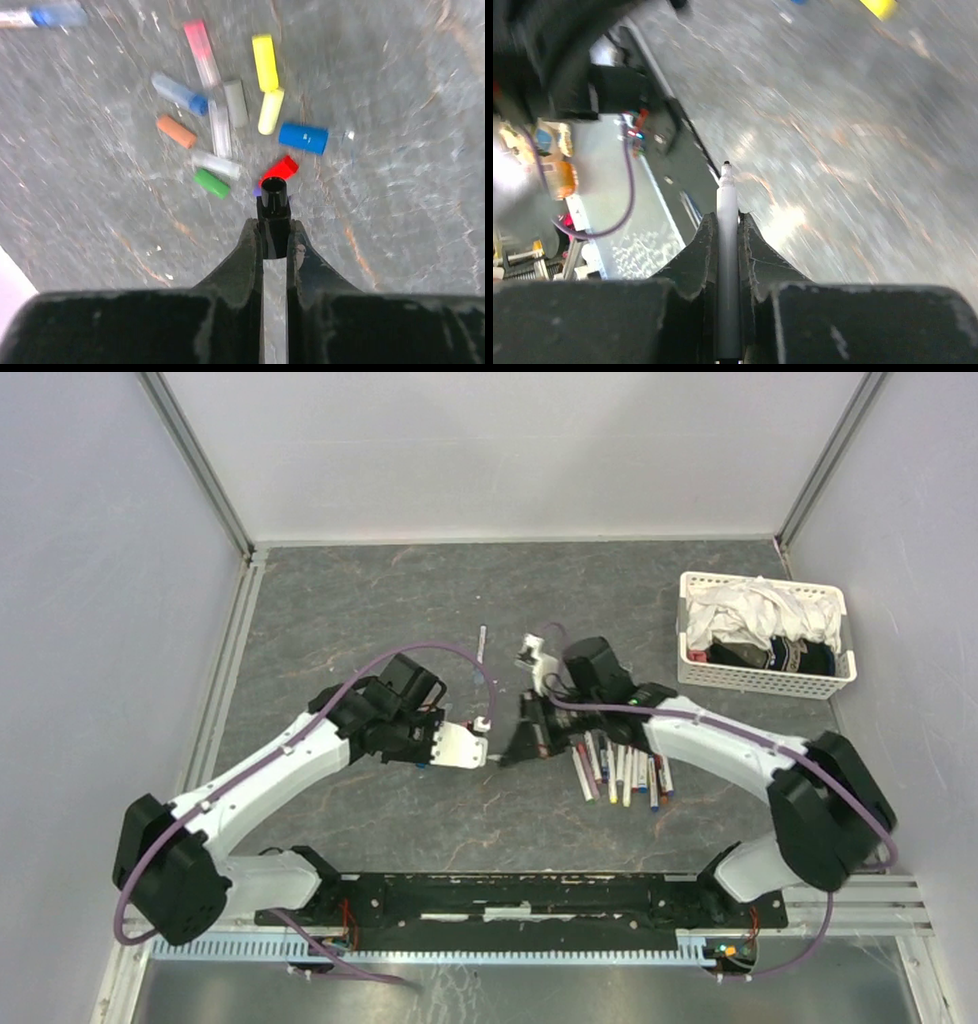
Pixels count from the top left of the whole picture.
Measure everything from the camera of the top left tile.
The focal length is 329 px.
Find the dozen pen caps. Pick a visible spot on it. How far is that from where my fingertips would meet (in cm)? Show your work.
Where the fingertips would meet: pixel (277, 224), depth ≈ 14.9 cm
Dozen pen caps: pixel (304, 137), depth ≈ 21.6 cm
Forward = object depth − fingertip depth = 21.6 − 14.9 = 6.7 cm
Right of the fingertips ≈ 1.7 cm
Down from the fingertips ≈ -4.8 cm
Straight-line distance = √(forward² + right² + down²) = √(6.7² + 1.7² + (-4.8)²) = 8.4 cm
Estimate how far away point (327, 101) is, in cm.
21.0
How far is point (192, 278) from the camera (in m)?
0.38
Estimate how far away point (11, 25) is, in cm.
25.0
